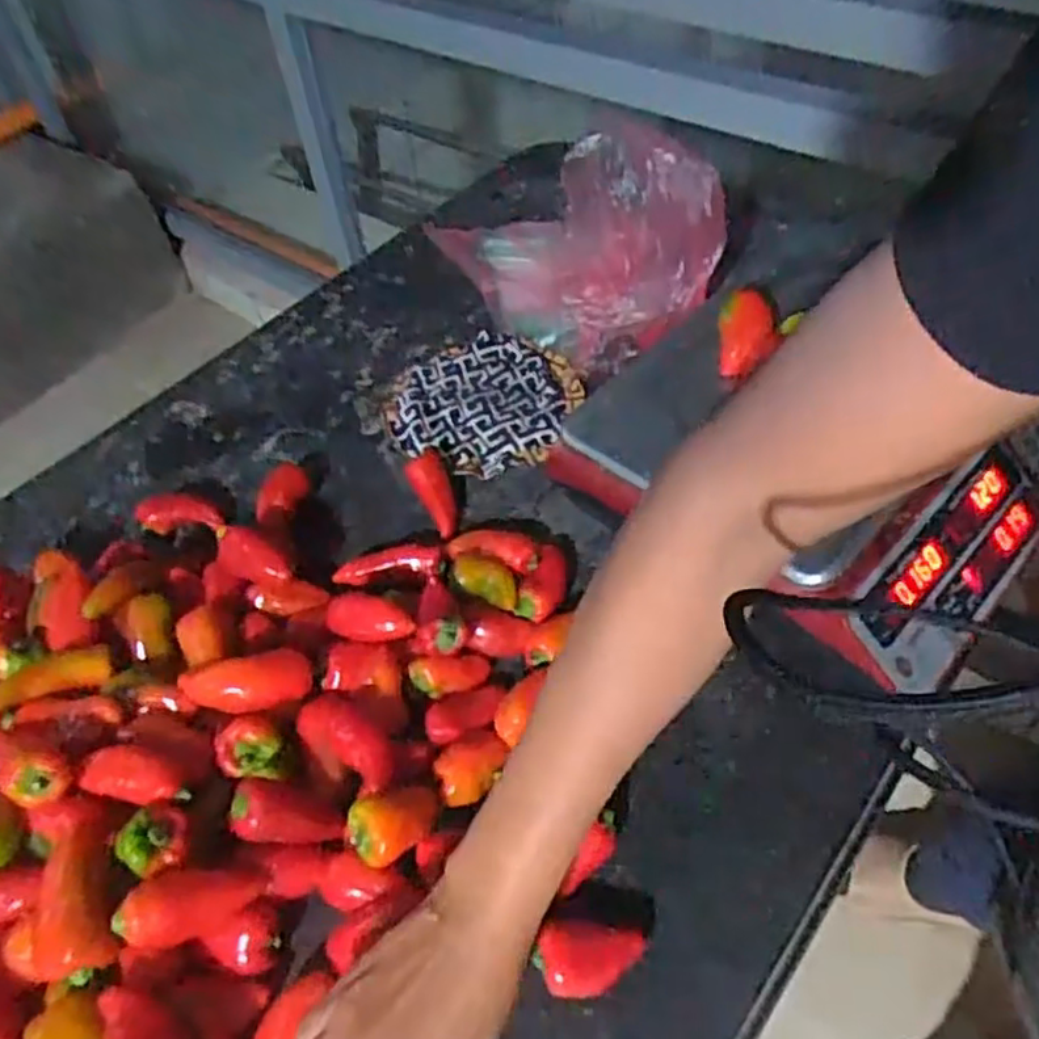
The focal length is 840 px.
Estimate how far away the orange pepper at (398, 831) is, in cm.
50.9
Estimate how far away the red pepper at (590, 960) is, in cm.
48.1
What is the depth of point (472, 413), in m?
0.783
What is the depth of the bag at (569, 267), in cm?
80.2
